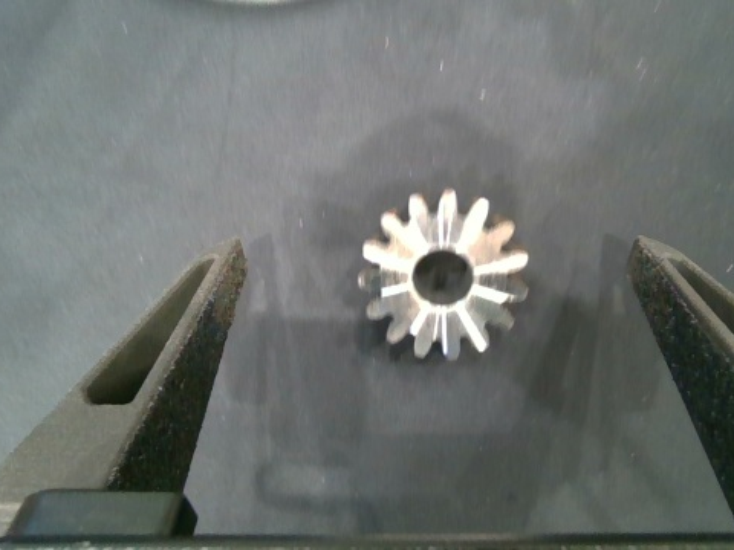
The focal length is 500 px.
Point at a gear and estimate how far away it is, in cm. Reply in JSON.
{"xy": [439, 281], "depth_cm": 13.5}
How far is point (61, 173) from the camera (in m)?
0.151
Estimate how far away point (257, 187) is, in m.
0.147
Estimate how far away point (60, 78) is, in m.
0.146
